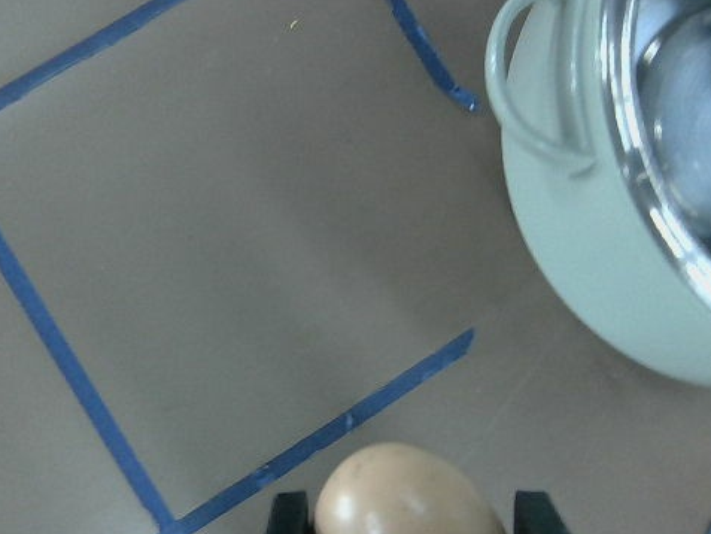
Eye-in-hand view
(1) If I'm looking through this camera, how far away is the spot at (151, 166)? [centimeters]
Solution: The camera is 36.3 centimeters from the spot at (151, 166).
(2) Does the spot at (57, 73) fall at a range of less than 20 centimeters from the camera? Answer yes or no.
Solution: No.
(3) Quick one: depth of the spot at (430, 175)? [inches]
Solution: The camera is 14.7 inches from the spot at (430, 175).
